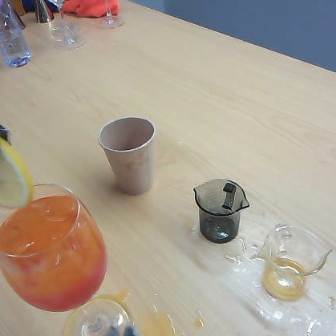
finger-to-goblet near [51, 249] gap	16.1 cm.
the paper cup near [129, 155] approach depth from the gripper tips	35.5 cm.
